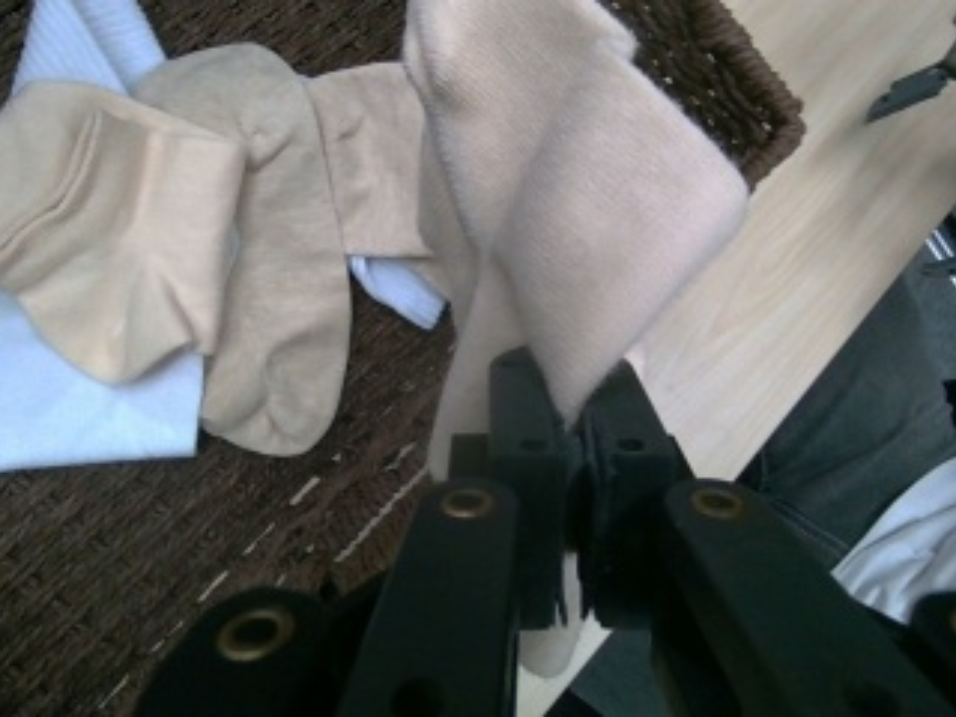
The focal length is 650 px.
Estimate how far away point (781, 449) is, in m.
0.513
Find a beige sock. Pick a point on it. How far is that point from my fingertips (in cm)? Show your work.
Where the fingertips would meet: at (552, 395), depth ~ 11.2 cm
Beige sock: at (231, 88), depth ~ 24.8 cm
Forward = object depth - fingertip depth = 24.8 - 11.2 = 13.6 cm
Right of the fingertips ~ -11.1 cm
Down from the fingertips ~ -11.1 cm
Total distance = sqrt(forward**2 + right**2 + down**2) = sqrt(13.6**2 + (-11.1)**2 + (-11.1)**2) = 20.8 cm
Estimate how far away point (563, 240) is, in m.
0.100
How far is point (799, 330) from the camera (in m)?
0.387
